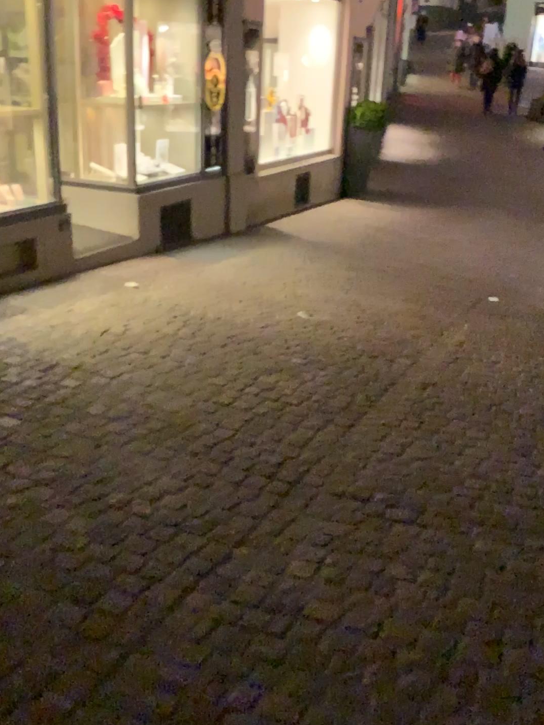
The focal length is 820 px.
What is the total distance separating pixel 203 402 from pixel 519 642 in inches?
81.4

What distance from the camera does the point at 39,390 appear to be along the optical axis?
151 inches

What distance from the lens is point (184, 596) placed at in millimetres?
2387

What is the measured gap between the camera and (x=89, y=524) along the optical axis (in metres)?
2.74

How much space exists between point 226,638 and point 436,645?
566mm

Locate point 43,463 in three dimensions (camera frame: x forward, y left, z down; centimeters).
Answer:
(313, 87, 39)

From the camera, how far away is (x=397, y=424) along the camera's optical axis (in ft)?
12.6

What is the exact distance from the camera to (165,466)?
3.22 metres

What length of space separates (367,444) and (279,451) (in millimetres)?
414

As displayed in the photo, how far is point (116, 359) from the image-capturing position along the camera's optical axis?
4.36 metres

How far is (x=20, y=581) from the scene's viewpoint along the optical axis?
7.80 feet

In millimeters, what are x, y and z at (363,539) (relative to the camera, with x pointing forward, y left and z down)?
(2785, -314, 606)

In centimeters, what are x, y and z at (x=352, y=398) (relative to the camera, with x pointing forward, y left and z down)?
(415, -41, 18)

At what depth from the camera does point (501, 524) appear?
2916mm

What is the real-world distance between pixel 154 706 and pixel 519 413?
8.69 feet

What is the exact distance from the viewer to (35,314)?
16.4ft
